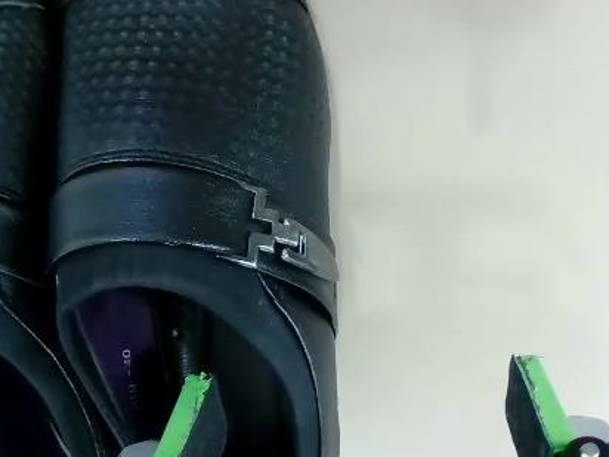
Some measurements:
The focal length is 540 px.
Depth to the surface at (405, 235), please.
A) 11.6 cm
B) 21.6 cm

B

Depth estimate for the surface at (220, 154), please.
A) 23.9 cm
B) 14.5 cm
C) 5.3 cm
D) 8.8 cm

B

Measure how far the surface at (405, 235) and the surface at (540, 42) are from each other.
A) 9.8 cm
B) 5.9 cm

A

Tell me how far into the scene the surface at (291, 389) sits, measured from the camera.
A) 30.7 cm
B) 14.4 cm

B

